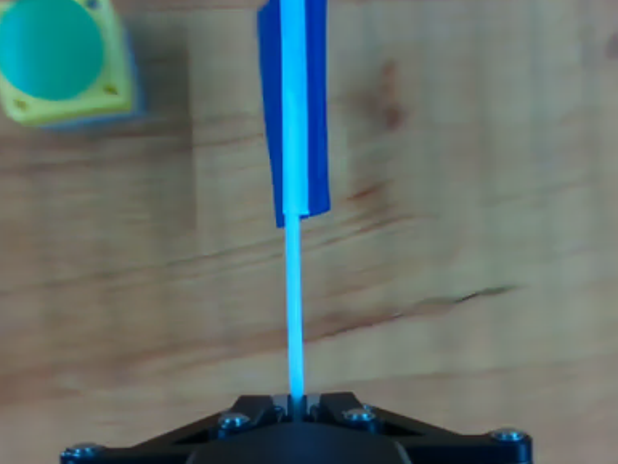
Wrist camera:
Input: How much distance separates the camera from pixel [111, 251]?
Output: About 0.522 m from the camera.
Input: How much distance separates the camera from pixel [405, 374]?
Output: About 0.529 m from the camera.
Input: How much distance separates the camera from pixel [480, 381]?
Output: About 0.530 m from the camera.
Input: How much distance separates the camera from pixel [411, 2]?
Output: About 0.513 m from the camera.
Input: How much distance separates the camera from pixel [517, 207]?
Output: About 0.523 m from the camera.
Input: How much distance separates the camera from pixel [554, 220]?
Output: About 0.523 m from the camera.
